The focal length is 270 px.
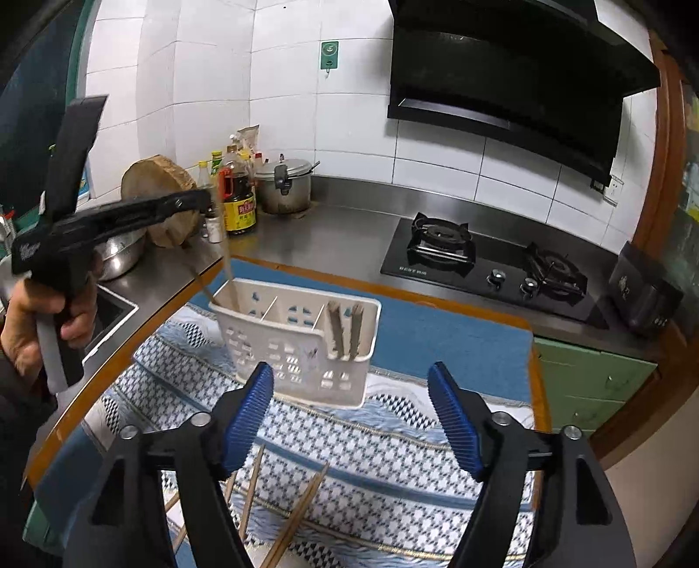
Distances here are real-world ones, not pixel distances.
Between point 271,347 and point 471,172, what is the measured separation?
94.4cm

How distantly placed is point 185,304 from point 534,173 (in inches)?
46.68

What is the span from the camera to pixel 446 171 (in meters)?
0.885

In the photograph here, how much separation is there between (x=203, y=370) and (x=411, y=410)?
1.053 feet

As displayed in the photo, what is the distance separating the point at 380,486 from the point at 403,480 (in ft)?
0.094

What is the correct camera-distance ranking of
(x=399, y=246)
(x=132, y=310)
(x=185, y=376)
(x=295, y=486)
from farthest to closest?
(x=399, y=246)
(x=132, y=310)
(x=185, y=376)
(x=295, y=486)

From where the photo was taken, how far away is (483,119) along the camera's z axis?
2.239 feet

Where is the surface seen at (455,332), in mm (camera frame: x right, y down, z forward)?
(191, 62, 450)

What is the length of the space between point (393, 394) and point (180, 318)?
0.419m

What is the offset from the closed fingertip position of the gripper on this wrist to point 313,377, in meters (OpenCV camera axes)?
(-0.043, 0.059, 0.182)

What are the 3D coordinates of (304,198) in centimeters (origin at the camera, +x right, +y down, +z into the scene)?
(-16.5, -37.2, 95.8)

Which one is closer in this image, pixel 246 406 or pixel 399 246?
pixel 246 406

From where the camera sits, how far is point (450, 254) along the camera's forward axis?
74.2 cm

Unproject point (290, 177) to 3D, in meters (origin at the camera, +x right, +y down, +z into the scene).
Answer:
(-0.200, -0.414, 0.846)

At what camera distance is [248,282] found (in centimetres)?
32.7

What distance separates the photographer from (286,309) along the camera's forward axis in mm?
338

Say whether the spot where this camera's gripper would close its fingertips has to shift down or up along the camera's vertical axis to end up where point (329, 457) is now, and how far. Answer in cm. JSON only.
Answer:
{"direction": "down", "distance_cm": 15.8}

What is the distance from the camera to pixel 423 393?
0.365 meters

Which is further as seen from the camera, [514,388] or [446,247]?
[446,247]

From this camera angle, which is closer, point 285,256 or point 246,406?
point 246,406

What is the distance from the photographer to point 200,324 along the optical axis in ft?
1.483

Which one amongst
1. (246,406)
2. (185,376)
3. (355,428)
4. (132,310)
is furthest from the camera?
(132,310)

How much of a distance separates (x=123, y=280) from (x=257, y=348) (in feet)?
2.072

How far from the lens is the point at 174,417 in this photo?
0.302 metres

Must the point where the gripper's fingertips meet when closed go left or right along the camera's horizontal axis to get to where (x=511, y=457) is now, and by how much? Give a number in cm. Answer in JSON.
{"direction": "right", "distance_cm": 4.6}

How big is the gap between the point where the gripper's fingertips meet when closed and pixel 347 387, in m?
0.202

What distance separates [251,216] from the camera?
2.680ft
